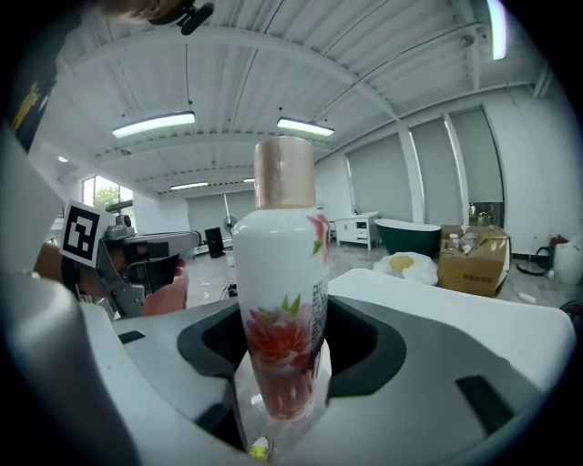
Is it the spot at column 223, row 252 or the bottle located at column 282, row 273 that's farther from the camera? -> The spot at column 223, row 252 is more distant.
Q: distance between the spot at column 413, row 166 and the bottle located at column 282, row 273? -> Best guess: 3.49 m.
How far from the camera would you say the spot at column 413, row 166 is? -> The spot at column 413, row 166 sits about 2.13 m away.
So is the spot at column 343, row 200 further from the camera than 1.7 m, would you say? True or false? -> true
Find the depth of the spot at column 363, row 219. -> It's 2.93 m away.
